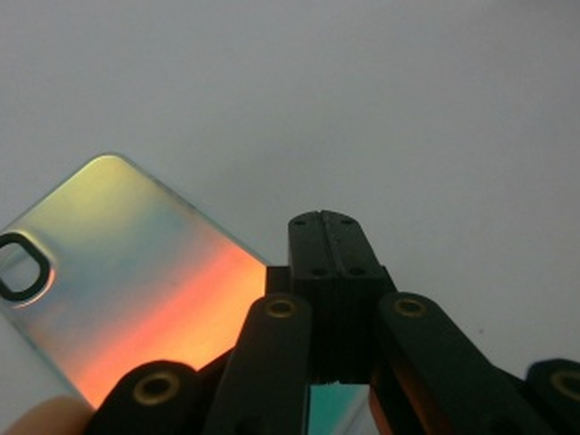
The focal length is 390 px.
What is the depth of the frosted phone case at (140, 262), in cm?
14.6
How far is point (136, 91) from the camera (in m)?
0.212
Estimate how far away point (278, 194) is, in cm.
17.5
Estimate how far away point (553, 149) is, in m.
0.187
